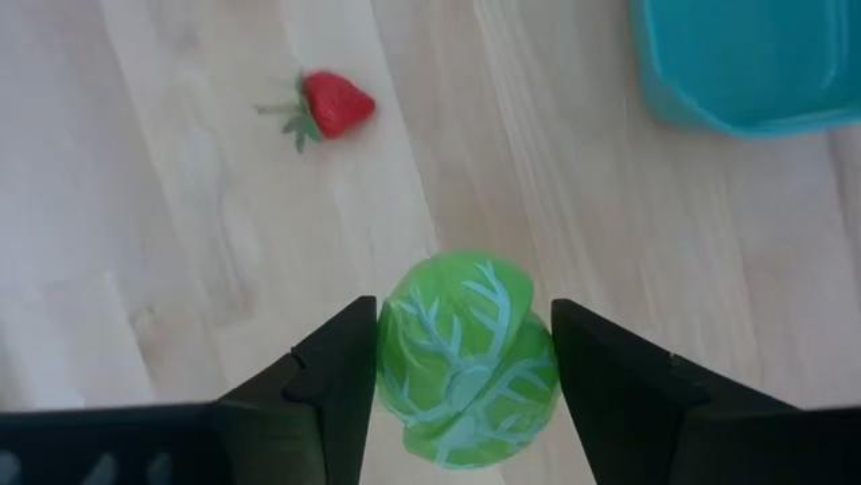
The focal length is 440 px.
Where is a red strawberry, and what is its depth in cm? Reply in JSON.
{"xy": [337, 107], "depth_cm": 19.8}
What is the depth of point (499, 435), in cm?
9.9
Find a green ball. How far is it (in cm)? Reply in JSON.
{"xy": [467, 375], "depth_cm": 9.4}
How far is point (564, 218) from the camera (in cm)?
21.6
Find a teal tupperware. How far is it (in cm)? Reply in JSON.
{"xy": [751, 61], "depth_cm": 19.5}
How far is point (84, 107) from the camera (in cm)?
23.8
